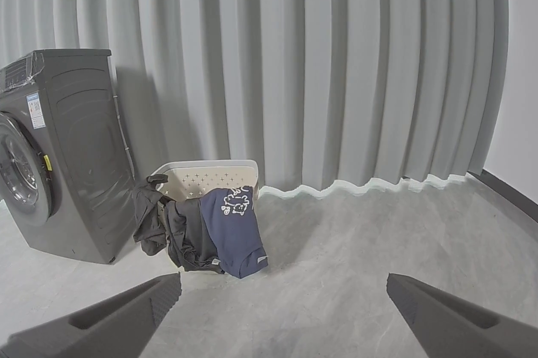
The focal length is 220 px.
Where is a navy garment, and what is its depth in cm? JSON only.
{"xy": [228, 213], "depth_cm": 58.0}
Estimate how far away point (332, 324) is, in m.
0.567
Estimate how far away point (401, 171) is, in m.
1.224
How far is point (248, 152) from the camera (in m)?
1.131
